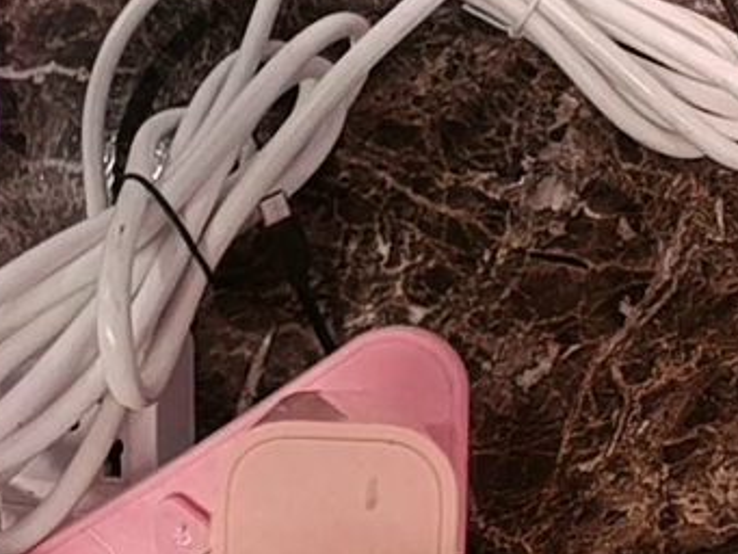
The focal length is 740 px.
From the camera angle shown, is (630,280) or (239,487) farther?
(630,280)

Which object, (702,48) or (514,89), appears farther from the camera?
(514,89)

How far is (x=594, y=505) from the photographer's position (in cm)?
19.9

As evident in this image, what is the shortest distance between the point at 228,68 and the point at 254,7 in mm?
34

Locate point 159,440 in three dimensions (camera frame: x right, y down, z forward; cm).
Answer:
(-5.4, 4.3, 18.5)

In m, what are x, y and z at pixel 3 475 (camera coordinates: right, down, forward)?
(-0.083, 0.047, 0.153)

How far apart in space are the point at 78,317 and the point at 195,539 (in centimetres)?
5.6

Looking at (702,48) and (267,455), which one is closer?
(267,455)

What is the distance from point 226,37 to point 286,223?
78mm

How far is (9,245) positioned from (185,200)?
9.0 centimetres

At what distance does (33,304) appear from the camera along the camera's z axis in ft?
0.52

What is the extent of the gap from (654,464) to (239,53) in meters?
0.17

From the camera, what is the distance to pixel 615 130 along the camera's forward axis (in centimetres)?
21.1

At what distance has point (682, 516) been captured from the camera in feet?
0.64

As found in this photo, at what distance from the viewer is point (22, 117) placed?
22.9cm

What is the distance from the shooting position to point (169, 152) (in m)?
0.19

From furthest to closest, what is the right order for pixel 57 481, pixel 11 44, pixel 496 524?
pixel 11 44, pixel 496 524, pixel 57 481

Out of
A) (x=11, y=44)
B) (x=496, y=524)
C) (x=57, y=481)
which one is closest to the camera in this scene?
(x=57, y=481)

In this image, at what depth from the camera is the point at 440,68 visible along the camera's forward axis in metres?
0.22

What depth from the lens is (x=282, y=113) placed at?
0.21 meters

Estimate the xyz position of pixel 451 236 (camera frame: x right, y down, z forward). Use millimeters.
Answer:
(24, -11, 212)

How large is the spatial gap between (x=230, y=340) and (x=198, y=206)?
51 mm

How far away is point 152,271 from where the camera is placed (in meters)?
0.17
